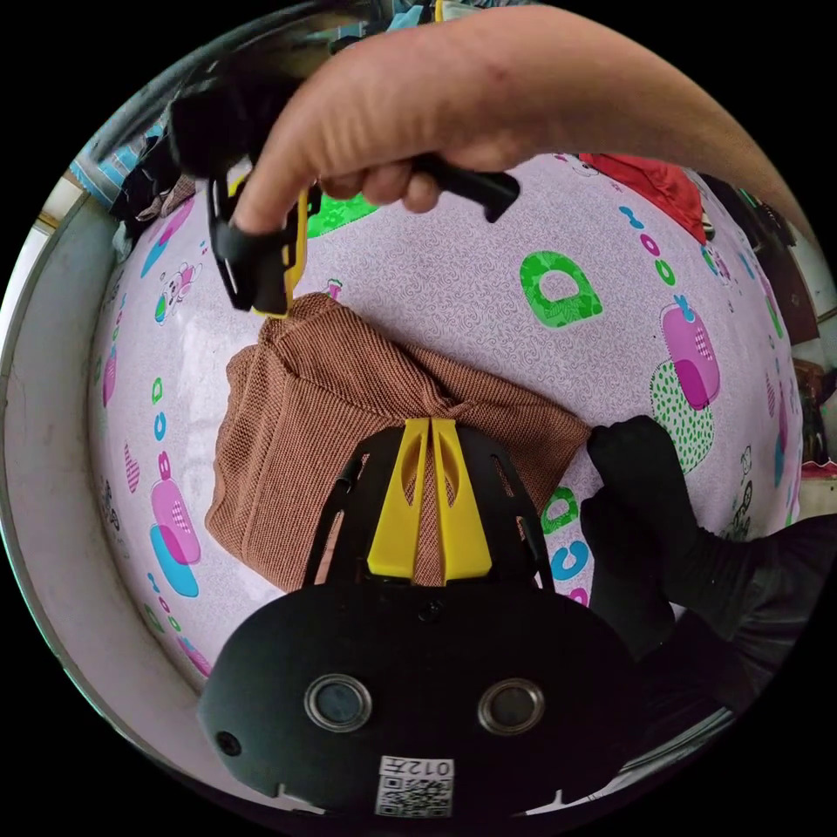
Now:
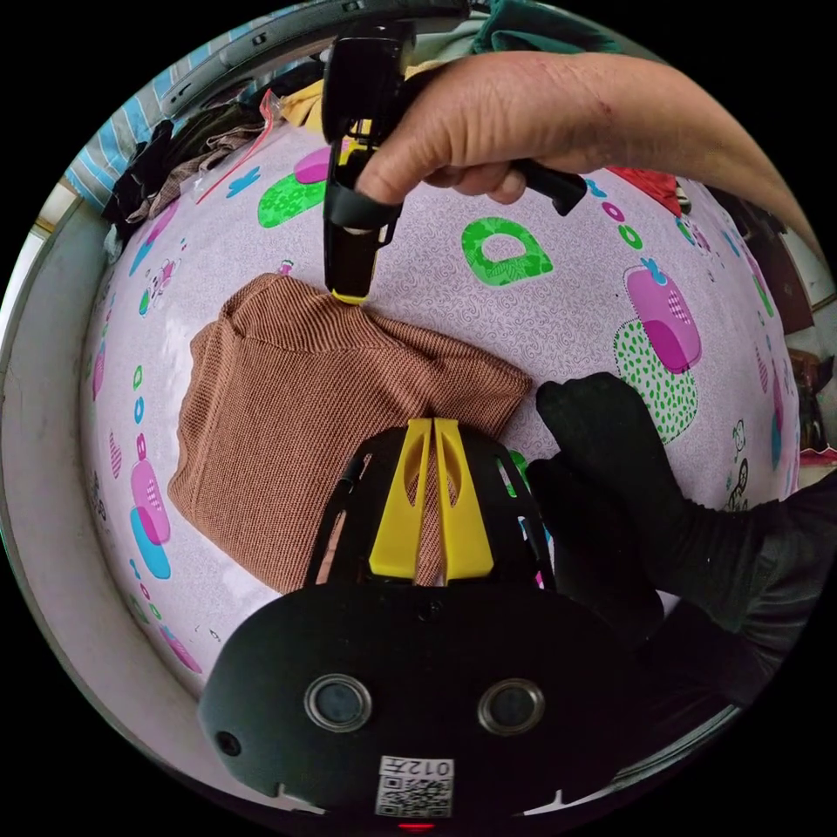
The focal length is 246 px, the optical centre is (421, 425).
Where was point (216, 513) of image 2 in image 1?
[273, 551]
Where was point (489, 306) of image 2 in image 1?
[548, 349]
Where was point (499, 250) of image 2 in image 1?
[555, 289]
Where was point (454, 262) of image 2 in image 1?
[515, 300]
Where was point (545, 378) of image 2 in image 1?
[594, 421]
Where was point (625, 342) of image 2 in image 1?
[659, 383]
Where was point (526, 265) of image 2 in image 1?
[579, 306]
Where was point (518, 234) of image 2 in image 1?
[571, 272]
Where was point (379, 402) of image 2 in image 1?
hidden
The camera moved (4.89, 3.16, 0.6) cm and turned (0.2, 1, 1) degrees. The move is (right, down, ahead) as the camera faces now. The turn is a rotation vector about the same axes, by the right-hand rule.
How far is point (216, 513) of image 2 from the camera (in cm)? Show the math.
Same point in image 1: (273, 551)
Lens distortion: too large to triangulate
Estimated depth ≈ 15.2 cm
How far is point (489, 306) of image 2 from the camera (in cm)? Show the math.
Same point in image 1: (548, 349)
Lens distortion: too large to triangulate
Estimated depth ≈ 18.8 cm
